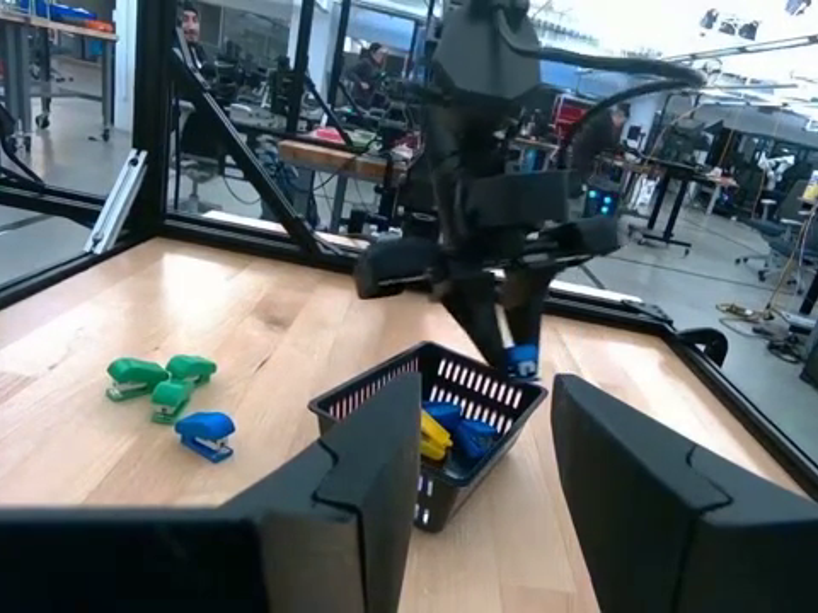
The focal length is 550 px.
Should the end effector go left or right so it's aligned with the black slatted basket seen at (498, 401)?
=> In this image, the black slatted basket seen at (498, 401) sits on the gripper's right.
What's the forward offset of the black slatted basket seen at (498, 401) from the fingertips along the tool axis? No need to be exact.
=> Along the tool axis, the black slatted basket seen at (498, 401) sits beyond the tool tip by 29 cm.
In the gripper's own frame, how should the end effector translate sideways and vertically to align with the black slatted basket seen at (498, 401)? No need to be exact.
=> Aligning the claw with the black slatted basket seen at (498, 401) in the gripper's frame takes 3 cm right and 17 cm down.
